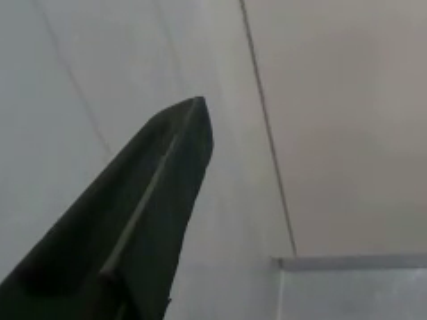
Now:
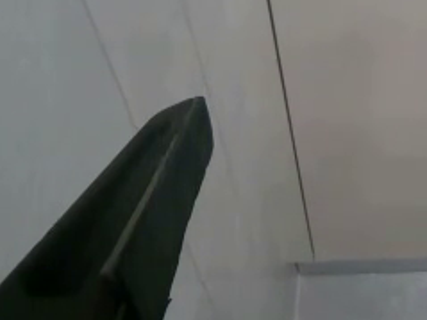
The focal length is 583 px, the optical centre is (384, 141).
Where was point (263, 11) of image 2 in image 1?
[239, 10]
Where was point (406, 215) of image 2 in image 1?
[387, 213]
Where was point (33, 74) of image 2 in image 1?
out of view
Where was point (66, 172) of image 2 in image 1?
[20, 160]
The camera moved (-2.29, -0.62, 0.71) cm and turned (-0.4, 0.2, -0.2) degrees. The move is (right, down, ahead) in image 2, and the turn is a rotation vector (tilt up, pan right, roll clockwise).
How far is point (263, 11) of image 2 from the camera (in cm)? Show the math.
In image 1: (239, 10)
Lens distortion: small
Without the rotation = (239, 10) rotated by (0.4, -0.2, 0.2) degrees = (237, 5)
Disparity in x = 237 - 263 = -26 px
Pixels from centre = 237 - 384 = -147 px
Depth = (focal length · move right - pixels from centre · move ahead) / disparity = (583 · (-2.29) - (-147) · 0.71) / (-26) = (-1335.07 - (-104.37)) / (-26) = -1230.7 / (-26) = 47.3 cm
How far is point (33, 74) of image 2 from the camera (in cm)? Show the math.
In image 1: out of view, so can't triangulate
Estimated depth ≈ 19.4 cm
